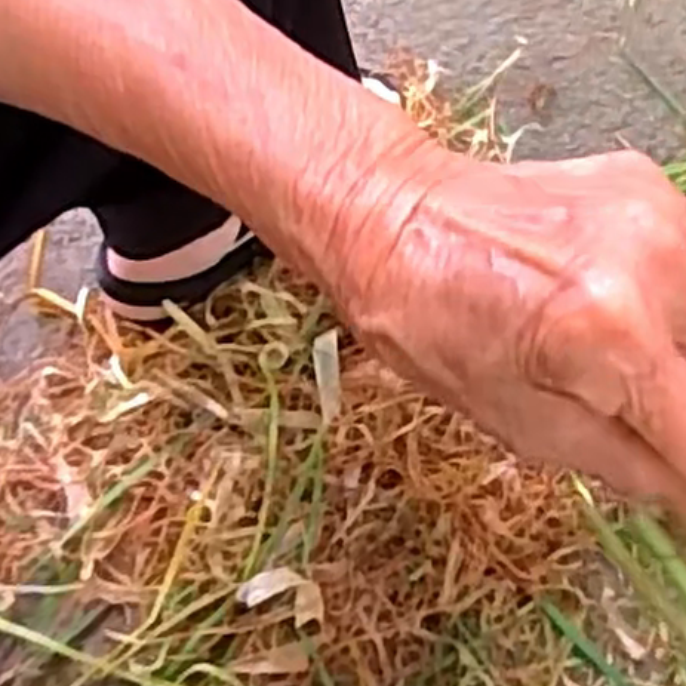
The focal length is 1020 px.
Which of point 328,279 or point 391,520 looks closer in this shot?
point 328,279

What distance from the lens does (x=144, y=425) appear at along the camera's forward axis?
69.6 centimetres

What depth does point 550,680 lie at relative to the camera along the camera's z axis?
673mm

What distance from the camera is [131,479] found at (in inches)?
27.35

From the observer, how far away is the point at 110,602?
695 mm

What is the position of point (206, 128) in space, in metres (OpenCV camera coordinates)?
(-0.032, -0.052, 0.245)

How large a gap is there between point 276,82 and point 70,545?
1.642 feet

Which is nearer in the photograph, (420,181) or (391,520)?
(420,181)

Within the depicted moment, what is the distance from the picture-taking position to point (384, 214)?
0.789 feet

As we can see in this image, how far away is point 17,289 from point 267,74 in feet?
1.68

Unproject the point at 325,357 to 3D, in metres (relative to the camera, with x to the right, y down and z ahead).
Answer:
(-0.009, 0.006, 0.675)

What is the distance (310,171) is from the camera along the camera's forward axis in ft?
0.80

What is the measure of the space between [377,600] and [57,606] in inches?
7.62

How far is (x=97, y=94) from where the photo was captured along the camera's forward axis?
255mm

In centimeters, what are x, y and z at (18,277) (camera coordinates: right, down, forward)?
(-21.3, -4.9, 72.9)

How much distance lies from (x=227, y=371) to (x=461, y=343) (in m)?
0.47

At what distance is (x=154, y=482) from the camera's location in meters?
0.69

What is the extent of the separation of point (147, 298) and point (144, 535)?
150mm

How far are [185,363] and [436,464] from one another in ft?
0.56

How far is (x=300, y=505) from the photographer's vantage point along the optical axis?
0.67 m
